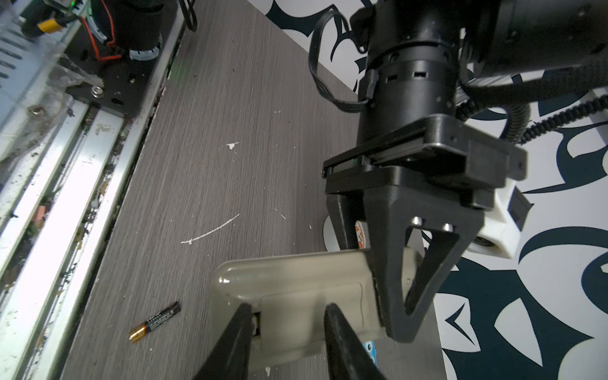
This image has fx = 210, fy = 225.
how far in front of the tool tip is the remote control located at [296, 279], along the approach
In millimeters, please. The approach-axis offset between the TCP and the remote control located at [296, 279] is 14 millimeters.
